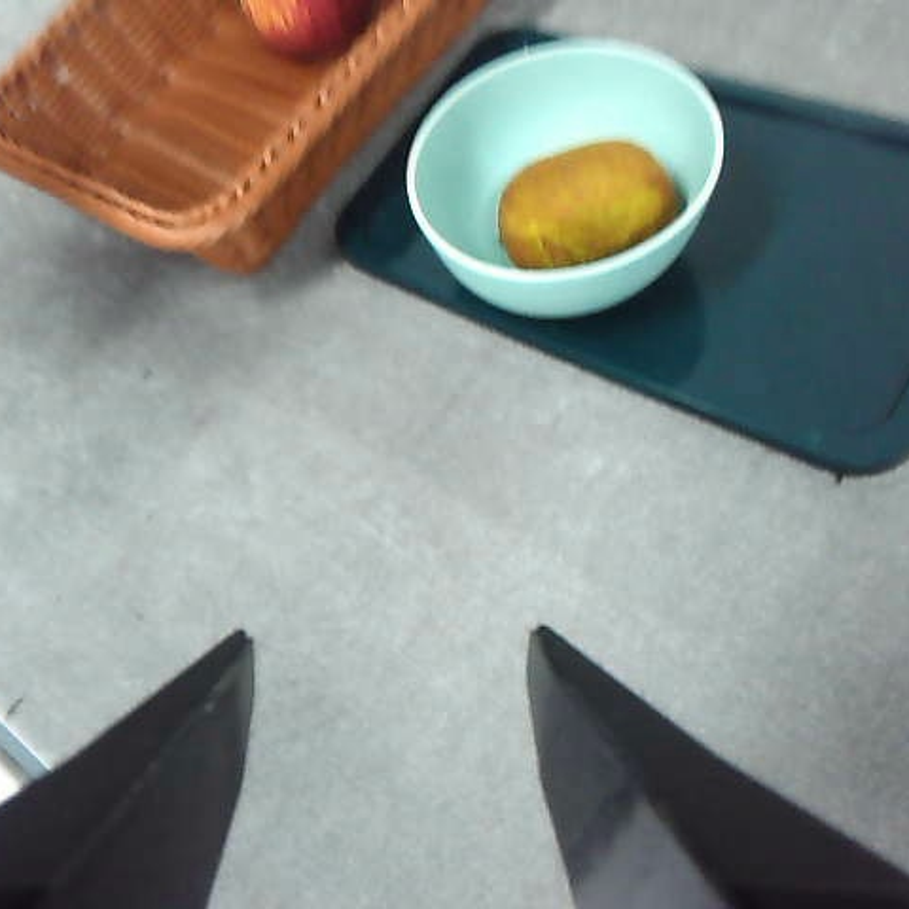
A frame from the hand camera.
1. how far away is the tray at x=826, y=322 from the bowl at x=561, y=286
Round it. Use a full sentence.
A straight line from the bowl at x=561, y=286 to the tray at x=826, y=322 would be 11 centimeters long.
2. Let's figure out how wide the bowl at x=561, y=286 is. Round it. Use a full sentence.
The width across the bowl at x=561, y=286 works out to 12 centimeters.
3. how far apart the golden fruit at x=589, y=203 and the bench at x=334, y=491
Round it. Use a full sentence.
The actual distance between the golden fruit at x=589, y=203 and the bench at x=334, y=491 is close to 15 centimeters.
